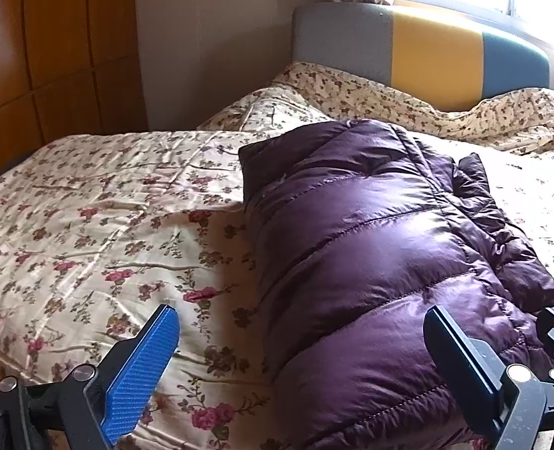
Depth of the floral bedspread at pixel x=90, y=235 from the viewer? 366 mm.
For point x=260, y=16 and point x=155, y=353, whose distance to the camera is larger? Point x=260, y=16.
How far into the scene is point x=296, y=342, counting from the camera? 169 mm.
